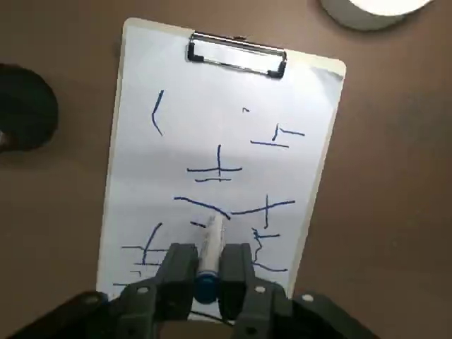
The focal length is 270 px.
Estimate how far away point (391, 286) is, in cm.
32.3
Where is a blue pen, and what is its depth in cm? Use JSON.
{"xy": [206, 282], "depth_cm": 11.9}
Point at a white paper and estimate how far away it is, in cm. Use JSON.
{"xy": [212, 106], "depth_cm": 27.4}
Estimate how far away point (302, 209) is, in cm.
29.9
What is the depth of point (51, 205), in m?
0.287
